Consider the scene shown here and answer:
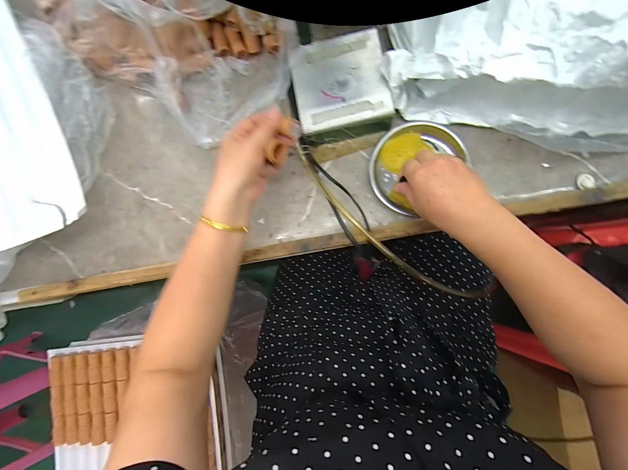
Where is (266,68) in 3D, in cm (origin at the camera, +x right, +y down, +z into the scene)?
(-7.2, -25.4, 40.2)

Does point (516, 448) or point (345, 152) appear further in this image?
point (345, 152)

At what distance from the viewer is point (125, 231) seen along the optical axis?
1.391 ft

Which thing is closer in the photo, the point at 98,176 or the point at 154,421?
the point at 154,421

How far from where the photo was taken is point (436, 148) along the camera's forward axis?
0.378 meters

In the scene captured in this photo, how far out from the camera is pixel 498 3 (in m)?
0.289

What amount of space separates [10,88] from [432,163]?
1.934 ft

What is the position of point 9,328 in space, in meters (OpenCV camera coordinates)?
(-1.183, 0.364, 1.024)

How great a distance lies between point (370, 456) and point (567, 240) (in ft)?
1.980

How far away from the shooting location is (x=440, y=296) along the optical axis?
439 millimetres

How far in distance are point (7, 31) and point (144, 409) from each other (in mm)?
554

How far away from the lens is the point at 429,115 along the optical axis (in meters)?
0.376

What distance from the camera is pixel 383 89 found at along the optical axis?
0.342 metres

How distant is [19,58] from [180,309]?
0.445m

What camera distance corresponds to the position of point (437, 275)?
44.9 centimetres

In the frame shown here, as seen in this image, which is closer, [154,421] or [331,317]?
[154,421]

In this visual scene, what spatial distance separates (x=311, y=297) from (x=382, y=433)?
0.287 m

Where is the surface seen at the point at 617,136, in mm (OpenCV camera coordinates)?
(371, -121, 323)

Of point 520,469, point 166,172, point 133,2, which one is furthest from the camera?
point 166,172

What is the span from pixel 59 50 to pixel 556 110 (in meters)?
0.696

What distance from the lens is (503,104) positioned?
34.9cm

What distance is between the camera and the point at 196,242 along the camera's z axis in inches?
11.41

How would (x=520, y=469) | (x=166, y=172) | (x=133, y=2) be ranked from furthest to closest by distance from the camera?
(x=166, y=172)
(x=133, y=2)
(x=520, y=469)
